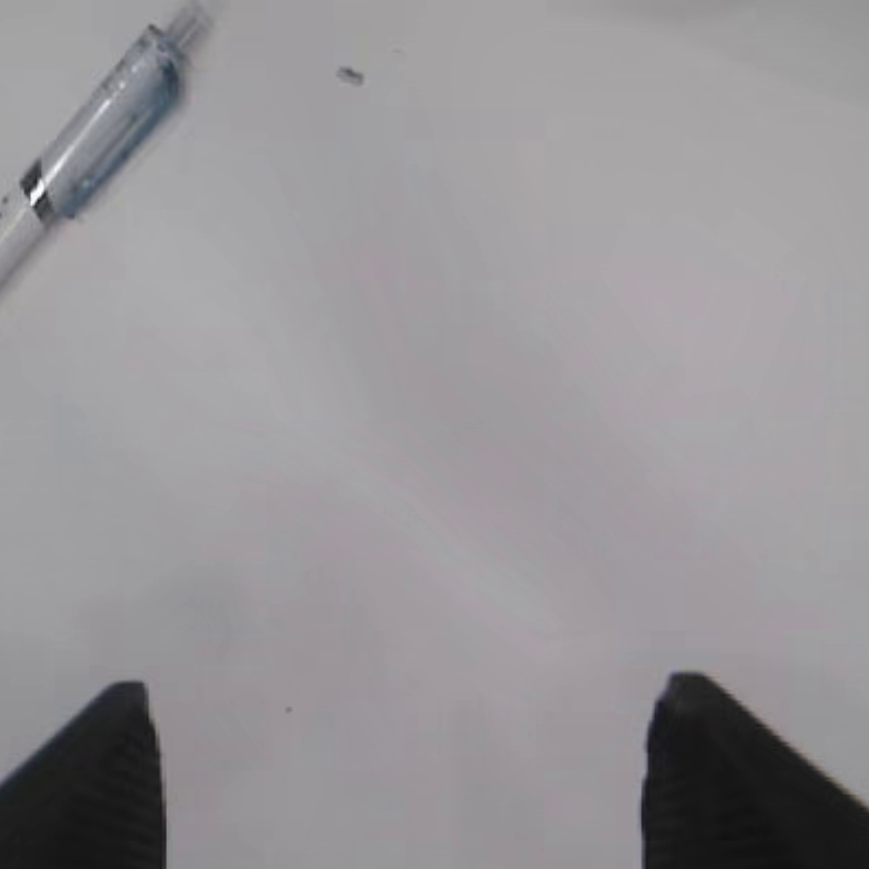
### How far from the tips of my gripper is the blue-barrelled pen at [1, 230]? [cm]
About 19.0 cm.

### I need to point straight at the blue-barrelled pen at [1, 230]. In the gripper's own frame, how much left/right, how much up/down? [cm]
9.3 cm to the left; 2.1 cm up.

